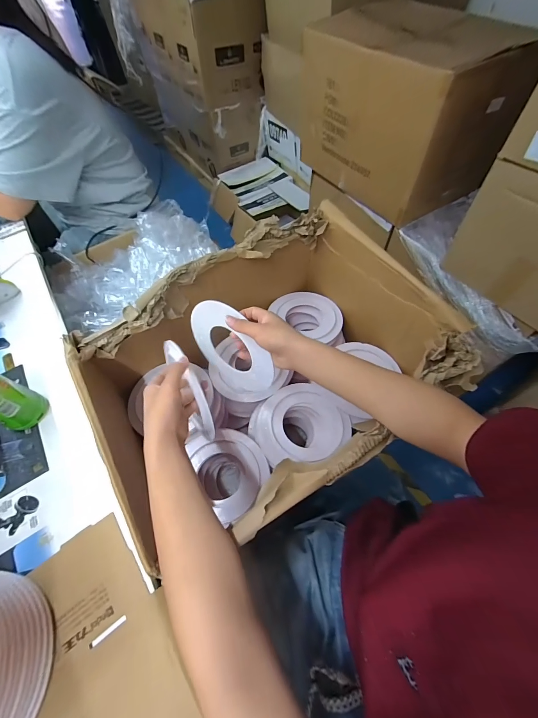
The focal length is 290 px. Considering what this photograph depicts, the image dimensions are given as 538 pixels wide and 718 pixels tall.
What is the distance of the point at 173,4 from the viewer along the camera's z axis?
1366mm

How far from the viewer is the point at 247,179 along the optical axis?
185.2cm

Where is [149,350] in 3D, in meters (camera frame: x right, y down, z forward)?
(-0.297, -0.021, 0.731)

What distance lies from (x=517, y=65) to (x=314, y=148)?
0.626 m

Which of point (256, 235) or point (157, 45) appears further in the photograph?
point (157, 45)

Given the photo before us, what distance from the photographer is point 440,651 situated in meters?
0.229

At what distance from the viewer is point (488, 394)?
137.5 cm

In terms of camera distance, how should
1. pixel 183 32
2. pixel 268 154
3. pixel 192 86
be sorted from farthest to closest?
1. pixel 268 154
2. pixel 192 86
3. pixel 183 32

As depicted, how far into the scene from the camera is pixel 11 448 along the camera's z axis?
0.471 meters

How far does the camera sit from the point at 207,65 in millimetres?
1484

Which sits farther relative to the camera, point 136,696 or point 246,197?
point 246,197

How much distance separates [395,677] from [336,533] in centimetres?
19.9

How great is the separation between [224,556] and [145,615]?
5.54 inches

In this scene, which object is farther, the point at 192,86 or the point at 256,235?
the point at 192,86

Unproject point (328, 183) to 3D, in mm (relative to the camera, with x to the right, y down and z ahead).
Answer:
(251, -744, 1248)

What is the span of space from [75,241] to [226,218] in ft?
3.633

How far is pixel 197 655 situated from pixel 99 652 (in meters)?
0.160

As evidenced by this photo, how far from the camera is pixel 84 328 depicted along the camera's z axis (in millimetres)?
684

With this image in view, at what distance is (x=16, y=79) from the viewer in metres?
0.643

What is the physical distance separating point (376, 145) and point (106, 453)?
1.120 metres

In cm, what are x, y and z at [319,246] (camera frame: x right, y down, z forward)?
(12.6, -28.1, 73.2)

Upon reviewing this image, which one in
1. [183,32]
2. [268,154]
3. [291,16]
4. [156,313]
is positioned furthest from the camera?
[268,154]

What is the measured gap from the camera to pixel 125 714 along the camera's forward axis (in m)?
0.313
